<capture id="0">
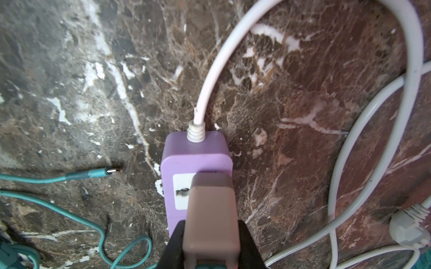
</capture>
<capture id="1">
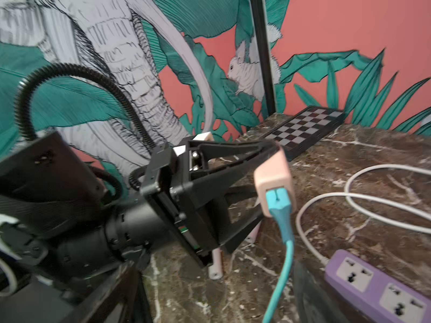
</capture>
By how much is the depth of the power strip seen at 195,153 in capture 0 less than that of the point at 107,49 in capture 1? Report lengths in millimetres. 371 millimeters.
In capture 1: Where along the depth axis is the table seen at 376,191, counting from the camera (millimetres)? 375 millimeters.
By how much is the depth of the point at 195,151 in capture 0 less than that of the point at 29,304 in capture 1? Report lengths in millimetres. 312 millimeters.
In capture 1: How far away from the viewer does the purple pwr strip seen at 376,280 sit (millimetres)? 241 millimeters.
